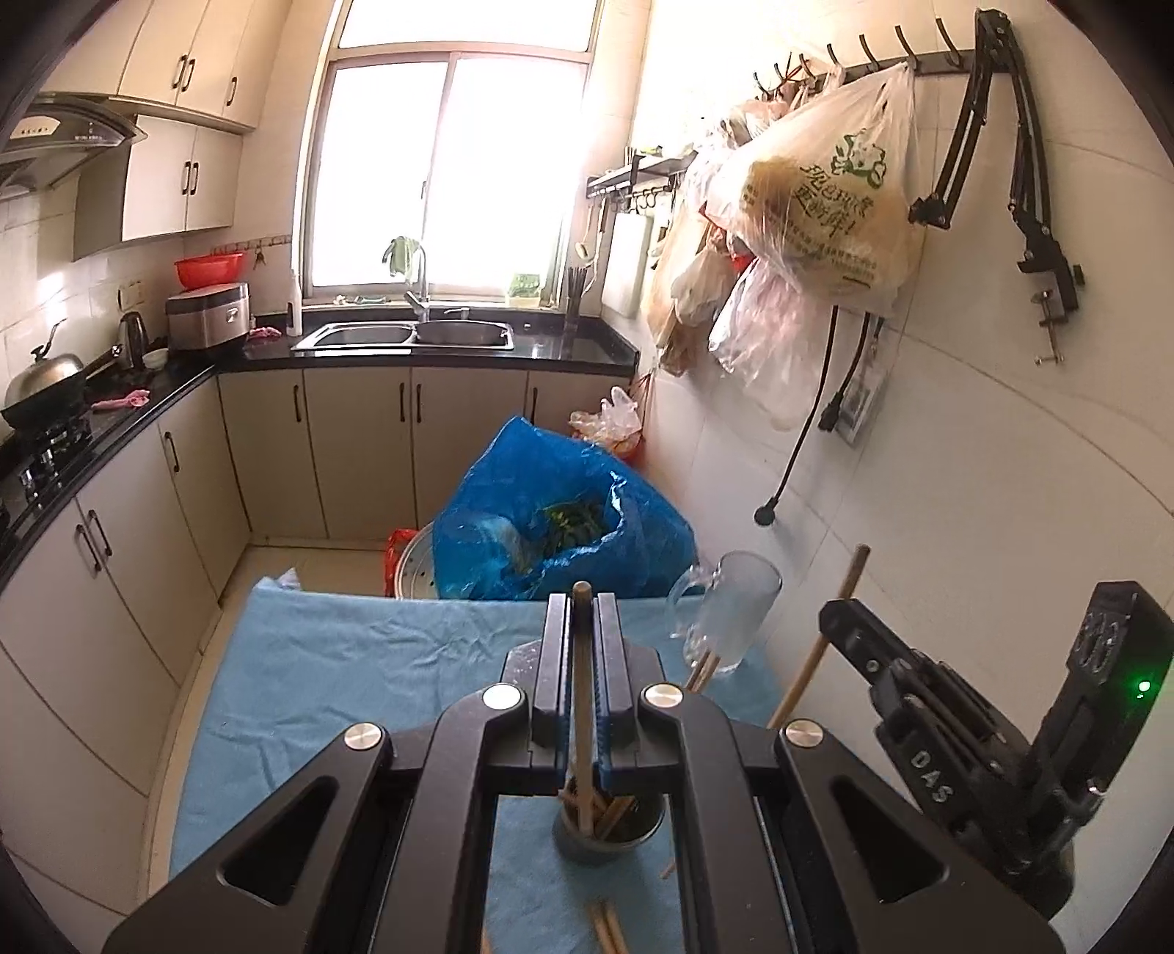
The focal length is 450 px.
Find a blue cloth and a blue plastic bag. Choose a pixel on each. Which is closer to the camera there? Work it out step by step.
Blue cloth: at (312, 664), depth ≈ 43.2 cm
Blue plastic bag: at (491, 531), depth ≈ 78.0 cm
Compare the depths: 43.2 < 78.0
Closer to the camera: blue cloth
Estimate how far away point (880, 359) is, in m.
0.479
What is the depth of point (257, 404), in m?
1.195
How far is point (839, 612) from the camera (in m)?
0.169
